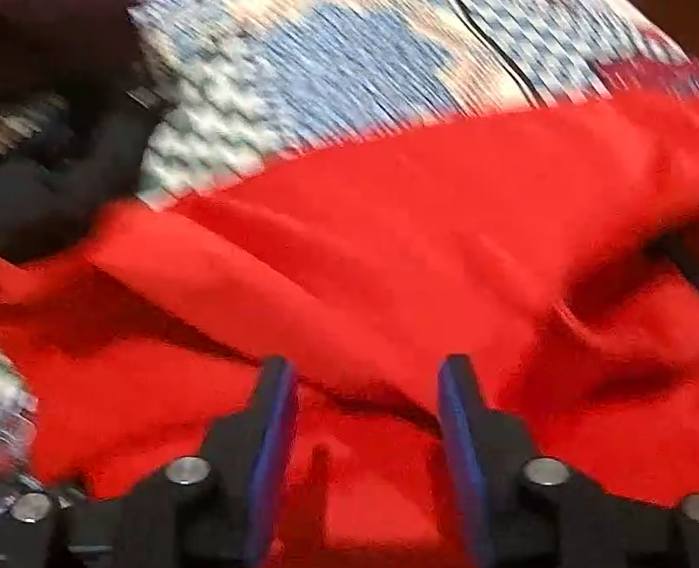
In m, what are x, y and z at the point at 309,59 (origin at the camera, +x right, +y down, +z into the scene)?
(-0.026, -0.140, 0.311)

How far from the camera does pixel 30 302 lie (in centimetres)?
20.8

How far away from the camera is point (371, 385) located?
0.603 feet

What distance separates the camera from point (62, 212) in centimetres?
22.7

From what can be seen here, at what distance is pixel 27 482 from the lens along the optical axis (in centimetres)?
21.5

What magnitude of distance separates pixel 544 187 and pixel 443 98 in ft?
0.312

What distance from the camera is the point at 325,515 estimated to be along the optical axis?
0.529 ft

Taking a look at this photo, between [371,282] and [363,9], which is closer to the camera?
[371,282]

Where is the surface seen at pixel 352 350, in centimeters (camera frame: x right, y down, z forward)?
(0.1, 2.3, 18.5)

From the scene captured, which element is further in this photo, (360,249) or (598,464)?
(360,249)

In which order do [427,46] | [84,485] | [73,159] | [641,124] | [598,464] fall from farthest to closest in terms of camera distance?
[427,46], [641,124], [73,159], [84,485], [598,464]

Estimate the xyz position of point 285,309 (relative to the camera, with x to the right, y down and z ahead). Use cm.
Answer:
(-2.2, 0.9, 18.5)

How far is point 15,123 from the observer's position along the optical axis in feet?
0.691

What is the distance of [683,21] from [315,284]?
1.829 meters

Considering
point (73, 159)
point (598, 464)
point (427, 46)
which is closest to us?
point (598, 464)

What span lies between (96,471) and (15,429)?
0.080 m

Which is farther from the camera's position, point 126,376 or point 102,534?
point 126,376

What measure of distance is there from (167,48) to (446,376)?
0.331 m

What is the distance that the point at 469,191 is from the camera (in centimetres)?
24.8

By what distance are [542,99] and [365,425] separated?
0.258 meters

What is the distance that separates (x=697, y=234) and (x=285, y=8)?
299mm

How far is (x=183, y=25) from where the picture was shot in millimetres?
342

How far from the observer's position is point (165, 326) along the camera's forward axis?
0.694ft
